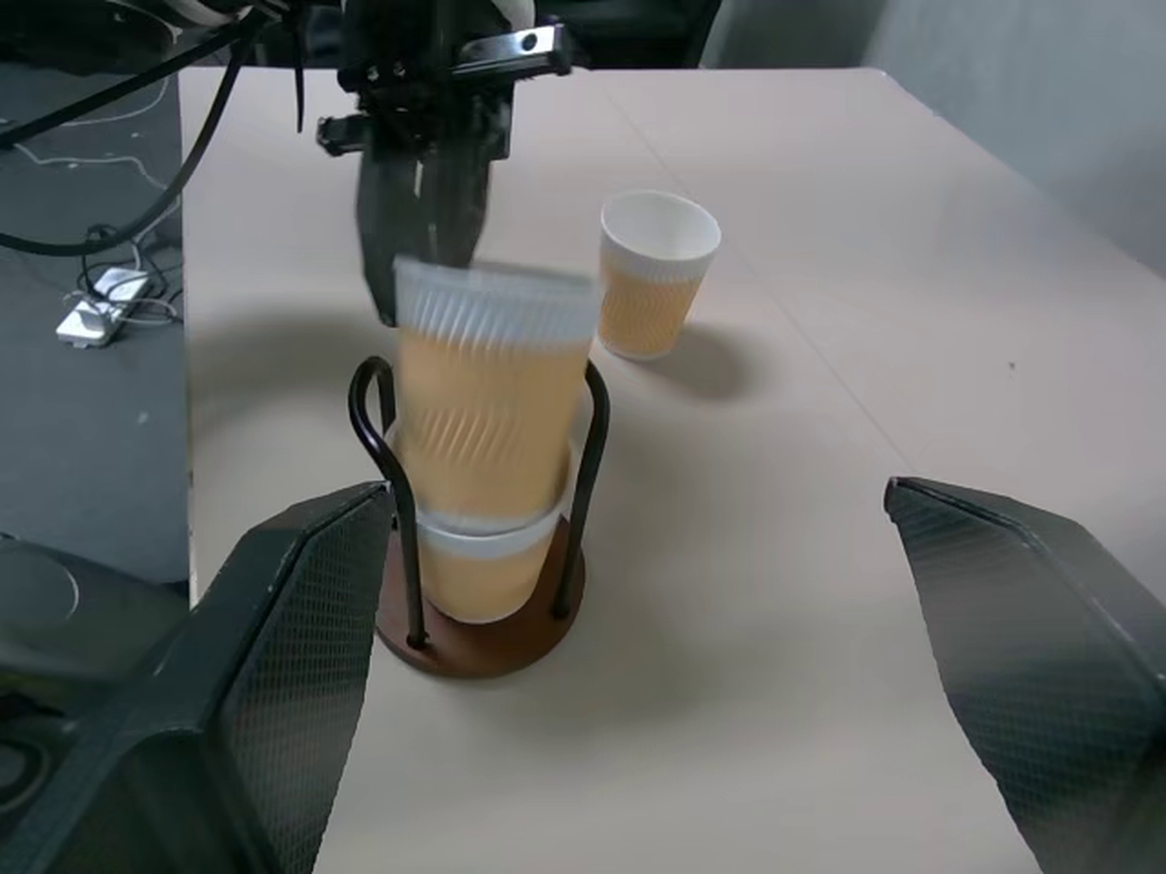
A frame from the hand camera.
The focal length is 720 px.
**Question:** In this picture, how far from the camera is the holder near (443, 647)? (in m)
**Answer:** 0.311 m from the camera.

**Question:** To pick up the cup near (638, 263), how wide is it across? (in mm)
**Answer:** About 58 mm, judging by the image.

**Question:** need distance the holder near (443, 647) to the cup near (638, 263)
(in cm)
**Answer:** Best guess: 23.1 cm.

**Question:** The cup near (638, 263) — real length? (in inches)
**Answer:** That's around 3.9 in.

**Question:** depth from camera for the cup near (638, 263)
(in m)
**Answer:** Roughly 0.405 m.

